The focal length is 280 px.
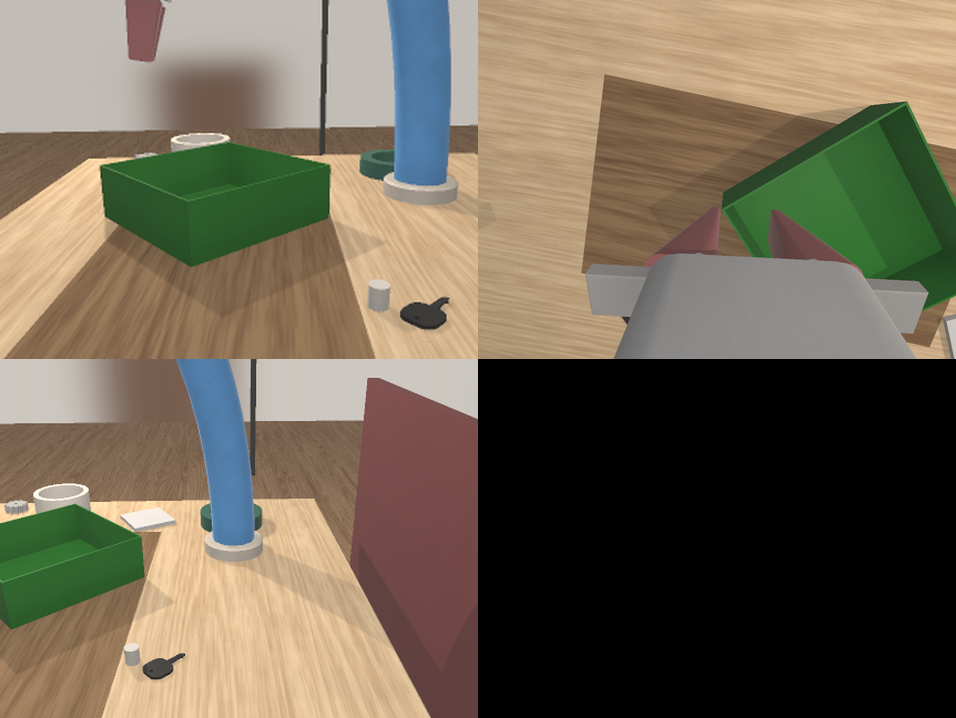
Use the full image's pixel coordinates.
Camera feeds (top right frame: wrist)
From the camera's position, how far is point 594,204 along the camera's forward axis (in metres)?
0.330

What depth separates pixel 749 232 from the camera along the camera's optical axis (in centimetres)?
32.2

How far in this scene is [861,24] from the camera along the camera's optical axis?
0.280 meters

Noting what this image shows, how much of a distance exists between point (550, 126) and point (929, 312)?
49.1cm

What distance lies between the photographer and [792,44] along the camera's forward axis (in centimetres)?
28.6

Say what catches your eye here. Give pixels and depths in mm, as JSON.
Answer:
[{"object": "bin", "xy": [861, 199], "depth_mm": 312}]

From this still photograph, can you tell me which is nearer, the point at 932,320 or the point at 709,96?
the point at 709,96

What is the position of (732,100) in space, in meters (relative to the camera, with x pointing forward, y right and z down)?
(0.300, 0.017, -0.083)

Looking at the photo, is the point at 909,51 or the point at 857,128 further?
the point at 909,51

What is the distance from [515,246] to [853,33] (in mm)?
448

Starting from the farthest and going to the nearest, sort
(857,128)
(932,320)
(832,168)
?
(932,320) > (832,168) > (857,128)

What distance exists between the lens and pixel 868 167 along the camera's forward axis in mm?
304

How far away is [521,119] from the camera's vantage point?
12.34 inches

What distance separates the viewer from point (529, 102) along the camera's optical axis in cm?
30.9

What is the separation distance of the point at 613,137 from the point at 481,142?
15.2 cm

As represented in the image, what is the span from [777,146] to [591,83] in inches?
8.32

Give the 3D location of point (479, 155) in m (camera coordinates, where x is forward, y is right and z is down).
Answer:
(0.324, -0.272, -0.027)

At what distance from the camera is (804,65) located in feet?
0.950
